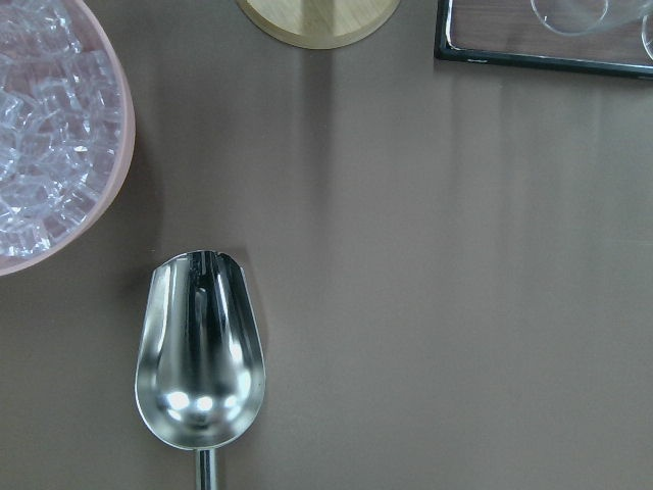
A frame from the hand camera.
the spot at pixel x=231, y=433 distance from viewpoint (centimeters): 35.4
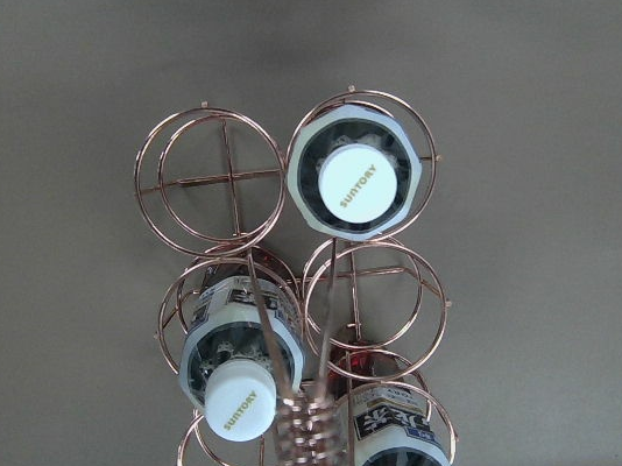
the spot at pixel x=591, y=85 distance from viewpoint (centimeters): 42.1
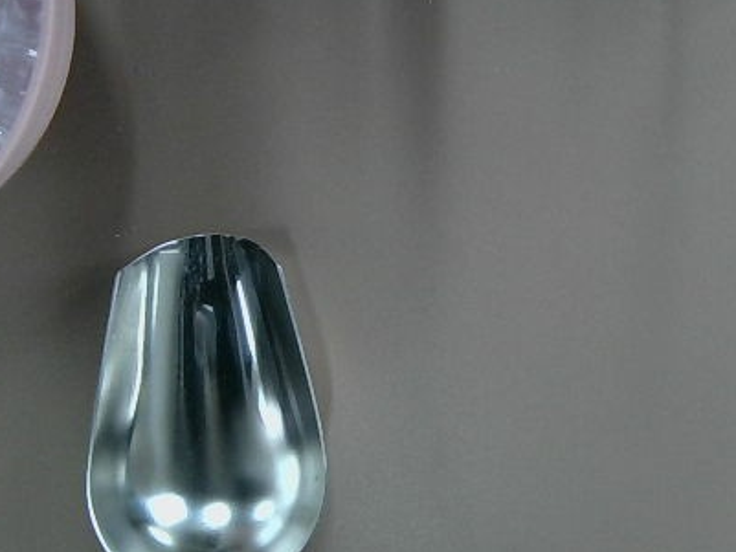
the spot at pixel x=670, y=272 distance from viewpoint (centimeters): 37.7
